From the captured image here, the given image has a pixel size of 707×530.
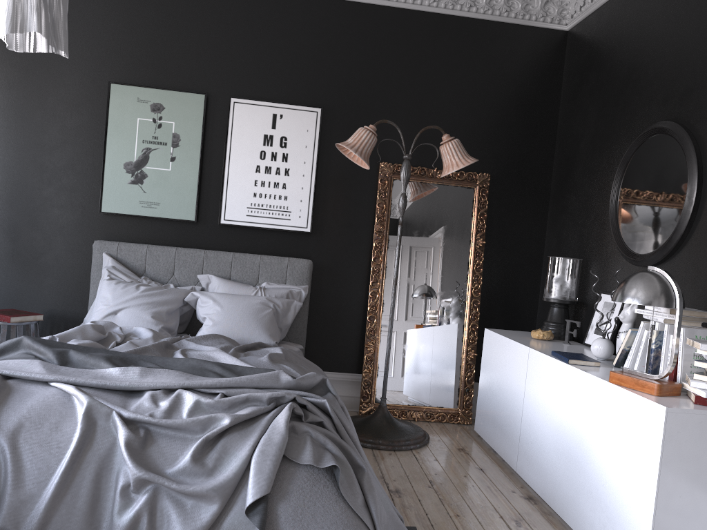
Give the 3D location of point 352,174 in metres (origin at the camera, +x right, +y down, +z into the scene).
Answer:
(-0.01, -0.89, 5.30)

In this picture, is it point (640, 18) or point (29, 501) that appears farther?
point (640, 18)

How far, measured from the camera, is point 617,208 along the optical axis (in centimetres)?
428

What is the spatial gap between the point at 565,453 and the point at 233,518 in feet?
6.30

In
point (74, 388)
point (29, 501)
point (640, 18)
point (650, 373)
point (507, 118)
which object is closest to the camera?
point (29, 501)

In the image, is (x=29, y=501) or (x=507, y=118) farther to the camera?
(x=507, y=118)

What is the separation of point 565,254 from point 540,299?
582 mm

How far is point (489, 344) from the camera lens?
4799 mm

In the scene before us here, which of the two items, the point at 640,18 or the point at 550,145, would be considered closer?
the point at 640,18

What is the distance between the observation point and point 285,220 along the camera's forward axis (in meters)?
5.22

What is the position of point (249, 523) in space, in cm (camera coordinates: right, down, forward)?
(-41, 98, 244)

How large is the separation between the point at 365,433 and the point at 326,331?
111 centimetres

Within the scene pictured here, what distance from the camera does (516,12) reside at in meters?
5.32

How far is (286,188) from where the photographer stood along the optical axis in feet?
17.1

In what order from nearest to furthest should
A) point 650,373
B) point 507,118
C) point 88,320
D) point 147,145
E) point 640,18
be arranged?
point 650,373, point 640,18, point 88,320, point 147,145, point 507,118

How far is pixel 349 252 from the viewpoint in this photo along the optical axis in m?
5.34

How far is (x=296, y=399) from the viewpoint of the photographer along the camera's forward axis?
2.82m

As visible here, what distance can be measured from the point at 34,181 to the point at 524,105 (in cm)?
422

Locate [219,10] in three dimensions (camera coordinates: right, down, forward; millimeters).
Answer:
(-1121, -2225, 5109)

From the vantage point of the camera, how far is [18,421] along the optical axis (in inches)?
100

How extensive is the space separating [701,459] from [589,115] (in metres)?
3.10

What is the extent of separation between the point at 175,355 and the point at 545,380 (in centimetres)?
224

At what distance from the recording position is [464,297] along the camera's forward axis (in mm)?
5344
